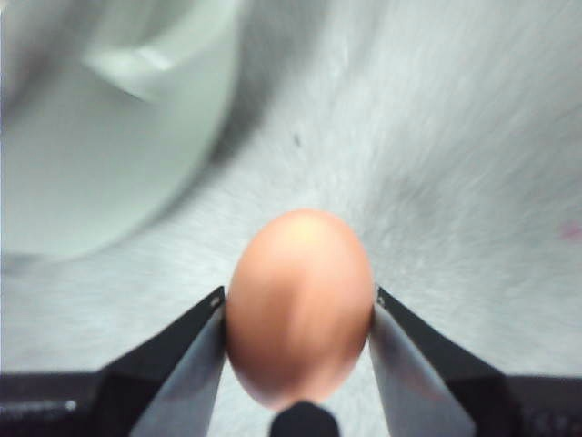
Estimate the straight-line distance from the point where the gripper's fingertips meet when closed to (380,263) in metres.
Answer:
0.111

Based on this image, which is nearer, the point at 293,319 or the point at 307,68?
the point at 293,319

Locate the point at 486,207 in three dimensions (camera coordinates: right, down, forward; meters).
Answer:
(0.105, -0.006, 0.229)

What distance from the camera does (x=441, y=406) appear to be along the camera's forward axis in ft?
0.261

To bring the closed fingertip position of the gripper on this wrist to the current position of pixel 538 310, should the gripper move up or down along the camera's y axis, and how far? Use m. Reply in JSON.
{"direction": "down", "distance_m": 0.024}

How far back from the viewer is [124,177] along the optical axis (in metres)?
0.174

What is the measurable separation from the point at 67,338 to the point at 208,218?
11.4cm

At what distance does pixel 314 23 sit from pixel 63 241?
0.606 feet

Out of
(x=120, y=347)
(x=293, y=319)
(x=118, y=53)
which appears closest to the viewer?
(x=293, y=319)

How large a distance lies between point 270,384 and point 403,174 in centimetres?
16.5

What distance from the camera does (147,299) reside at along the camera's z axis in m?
0.249

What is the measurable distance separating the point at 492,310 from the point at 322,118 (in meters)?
0.144

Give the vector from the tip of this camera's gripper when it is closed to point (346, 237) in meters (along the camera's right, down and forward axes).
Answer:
(0.014, -0.020, -0.018)

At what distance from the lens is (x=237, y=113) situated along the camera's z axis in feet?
0.827

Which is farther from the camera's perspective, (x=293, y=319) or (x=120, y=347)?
(x=120, y=347)

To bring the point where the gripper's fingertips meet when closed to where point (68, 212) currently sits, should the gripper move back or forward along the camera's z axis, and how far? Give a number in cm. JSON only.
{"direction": "forward", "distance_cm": 3.5}

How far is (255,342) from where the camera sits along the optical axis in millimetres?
101

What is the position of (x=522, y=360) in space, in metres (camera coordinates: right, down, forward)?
(0.120, 0.077, 0.220)

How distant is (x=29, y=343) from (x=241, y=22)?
9.42 inches

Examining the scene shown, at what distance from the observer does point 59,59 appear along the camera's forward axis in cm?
11.8

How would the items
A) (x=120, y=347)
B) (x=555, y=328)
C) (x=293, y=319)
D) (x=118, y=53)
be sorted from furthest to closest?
(x=120, y=347) → (x=555, y=328) → (x=118, y=53) → (x=293, y=319)

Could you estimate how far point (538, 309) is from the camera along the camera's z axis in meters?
0.222

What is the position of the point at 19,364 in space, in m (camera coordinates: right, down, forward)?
(-0.173, 0.092, 0.255)

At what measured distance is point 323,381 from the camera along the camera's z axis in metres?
0.102

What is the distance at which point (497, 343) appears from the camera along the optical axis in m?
0.223

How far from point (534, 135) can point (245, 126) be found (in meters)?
0.166
